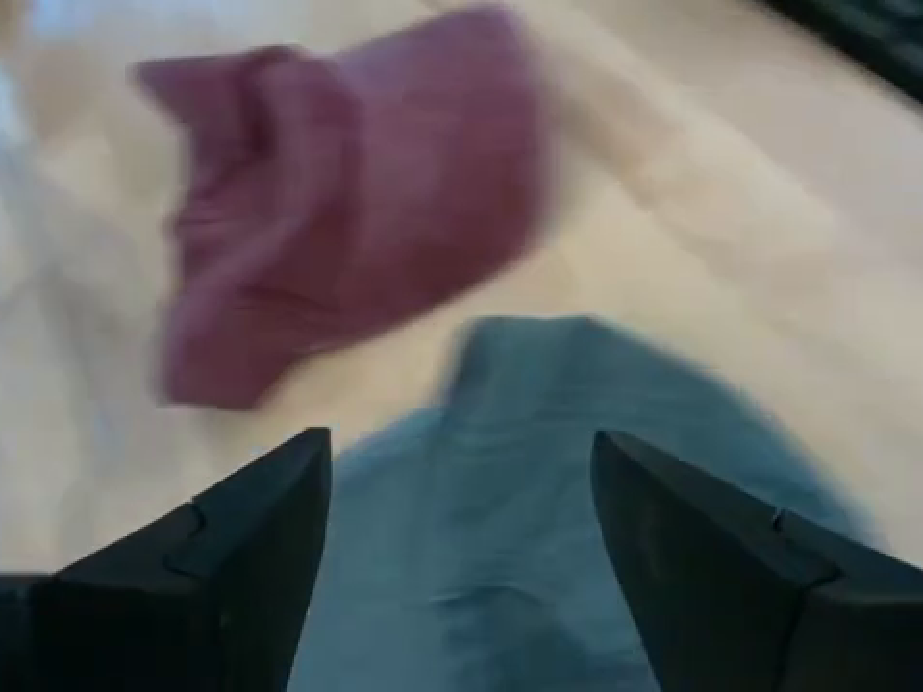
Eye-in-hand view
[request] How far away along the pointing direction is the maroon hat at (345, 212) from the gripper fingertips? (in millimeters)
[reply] roughly 152 mm
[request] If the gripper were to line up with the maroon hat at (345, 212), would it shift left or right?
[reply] left
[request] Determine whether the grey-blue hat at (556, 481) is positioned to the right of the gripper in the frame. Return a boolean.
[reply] true
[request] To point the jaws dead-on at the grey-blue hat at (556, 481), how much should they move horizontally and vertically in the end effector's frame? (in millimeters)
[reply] 43 mm right, 65 mm down
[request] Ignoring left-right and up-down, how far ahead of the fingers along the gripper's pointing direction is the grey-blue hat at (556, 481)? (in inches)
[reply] roughly 3.9 in
